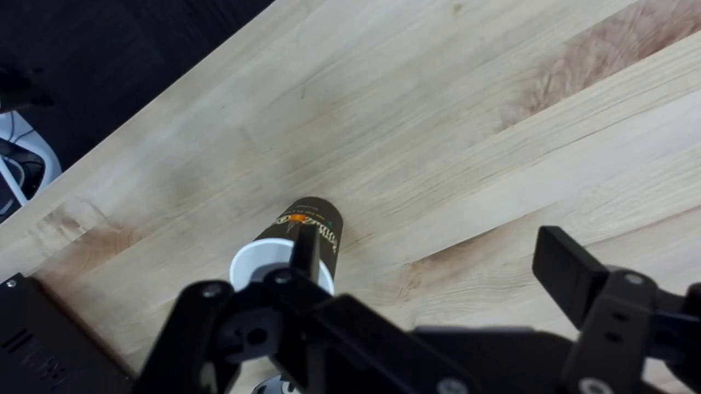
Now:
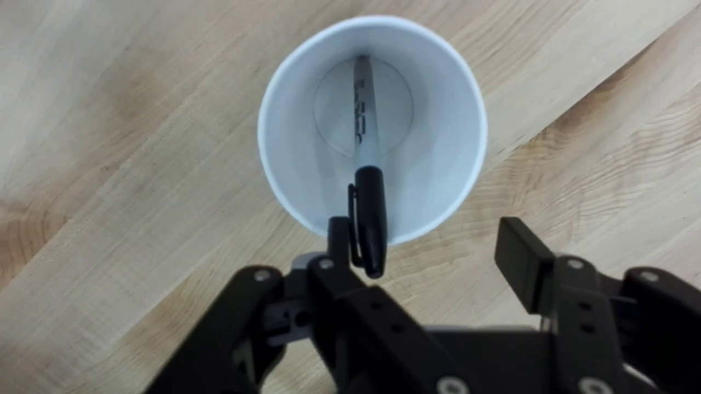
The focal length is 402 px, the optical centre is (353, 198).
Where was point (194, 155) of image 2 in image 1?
[216, 223]
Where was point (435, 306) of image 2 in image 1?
hidden
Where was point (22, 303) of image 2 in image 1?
[111, 274]
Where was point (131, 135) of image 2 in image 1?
[182, 205]
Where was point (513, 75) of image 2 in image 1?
[407, 226]
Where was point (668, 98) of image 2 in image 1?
[503, 260]
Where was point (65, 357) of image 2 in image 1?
[130, 307]
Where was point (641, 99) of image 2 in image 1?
[485, 256]
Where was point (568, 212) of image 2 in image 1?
[434, 306]
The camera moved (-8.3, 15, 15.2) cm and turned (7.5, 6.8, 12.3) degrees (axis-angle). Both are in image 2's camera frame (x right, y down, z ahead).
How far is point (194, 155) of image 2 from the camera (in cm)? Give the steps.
Same point in image 1: (216, 223)
Lens distortion: small
With the camera's turn undone = (216, 223) rotated by (-7.5, -6.8, -12.3) degrees = (172, 315)
Shift in y = 315 - 155 = 160 px
Pixels from centre = 315 - 198 = 117 px
Depth = (focal length × move down - pixels from centre × move ahead) / shift = (402 × 15 - 117 × 15.2) / 160 = (6030 - 1778.4) / 160 = 4251.6 / 160 = 26.6 cm
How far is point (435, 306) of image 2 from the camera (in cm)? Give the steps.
Same point in image 1: hidden, so can't triangulate
Estimated depth ≈ 30.5 cm
